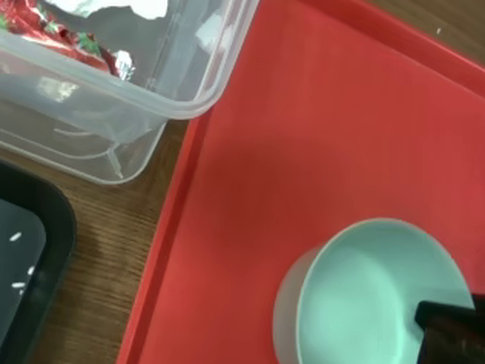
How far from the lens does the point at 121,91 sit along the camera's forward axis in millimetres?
177

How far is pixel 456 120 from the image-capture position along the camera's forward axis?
0.396 metres

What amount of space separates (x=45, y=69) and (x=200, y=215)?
14.1 cm

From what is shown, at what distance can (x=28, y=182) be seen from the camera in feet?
0.726

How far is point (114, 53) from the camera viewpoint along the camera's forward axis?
0.908ft

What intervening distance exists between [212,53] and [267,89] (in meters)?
0.133

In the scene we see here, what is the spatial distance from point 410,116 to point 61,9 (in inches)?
9.93

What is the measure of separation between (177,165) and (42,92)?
8.6cm

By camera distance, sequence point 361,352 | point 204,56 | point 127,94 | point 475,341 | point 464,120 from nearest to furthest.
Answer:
point 475,341, point 127,94, point 204,56, point 361,352, point 464,120

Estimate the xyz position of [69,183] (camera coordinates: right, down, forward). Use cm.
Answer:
(-9.4, 0.1, 26.1)

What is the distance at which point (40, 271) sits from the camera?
24.0 centimetres

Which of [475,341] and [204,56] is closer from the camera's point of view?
[475,341]

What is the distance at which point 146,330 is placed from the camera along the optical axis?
264mm

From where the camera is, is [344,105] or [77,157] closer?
[77,157]

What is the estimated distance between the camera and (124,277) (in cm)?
26.7

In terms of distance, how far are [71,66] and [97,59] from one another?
0.086 meters

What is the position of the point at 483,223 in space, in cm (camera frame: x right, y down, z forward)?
(17.4, 3.0, 38.8)

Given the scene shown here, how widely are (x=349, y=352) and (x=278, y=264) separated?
0.067 metres

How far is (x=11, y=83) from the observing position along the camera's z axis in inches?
8.71

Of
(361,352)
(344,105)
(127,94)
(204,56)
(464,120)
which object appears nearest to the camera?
(127,94)

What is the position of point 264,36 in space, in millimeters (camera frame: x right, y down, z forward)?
(14, -97, 333)

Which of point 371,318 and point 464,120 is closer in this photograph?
point 371,318

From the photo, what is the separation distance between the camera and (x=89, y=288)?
257 millimetres
